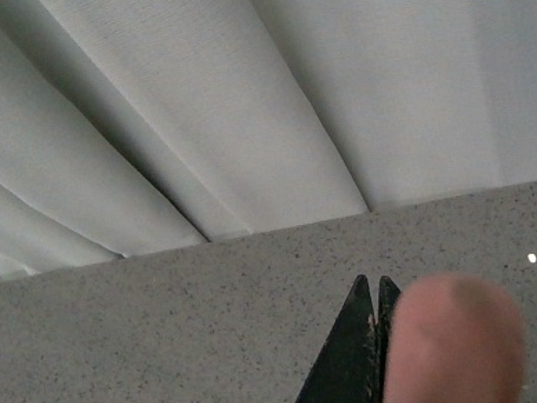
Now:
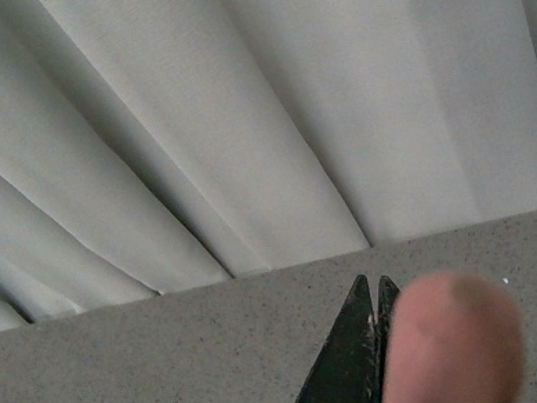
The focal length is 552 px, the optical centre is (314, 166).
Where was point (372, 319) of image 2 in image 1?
on the gripper
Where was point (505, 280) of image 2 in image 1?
[532, 258]
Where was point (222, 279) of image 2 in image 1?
[196, 242]
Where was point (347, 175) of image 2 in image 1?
[346, 128]
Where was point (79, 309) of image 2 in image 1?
[31, 271]
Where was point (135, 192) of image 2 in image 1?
[89, 142]
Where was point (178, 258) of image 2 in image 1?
[144, 219]
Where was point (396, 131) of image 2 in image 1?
[414, 76]
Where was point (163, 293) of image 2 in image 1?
[127, 256]
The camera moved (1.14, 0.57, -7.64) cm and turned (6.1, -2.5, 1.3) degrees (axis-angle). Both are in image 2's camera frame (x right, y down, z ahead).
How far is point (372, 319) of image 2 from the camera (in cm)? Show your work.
Same point in image 1: it moves with the camera, so can't triangulate
Estimated depth ≈ 8.5 cm
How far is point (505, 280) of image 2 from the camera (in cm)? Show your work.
Same point in image 1: (532, 258)
Lens distortion: small
Corrected for the turn = (532, 258) rotated by (-6.1, 2.5, -1.3) degrees = (569, 317)
Shift in x = 569 − 505 = 64 px
Pixels from centre = 569 − 314 = 255 px
Depth = (focal length × move right − pixels from centre × move ahead) / shift = (552 × 1.14 − 255 × (-7.64)) / 64 = (629.28 − (-1948.2)) / 64 = 2577.48 / 64 = 40.3 cm
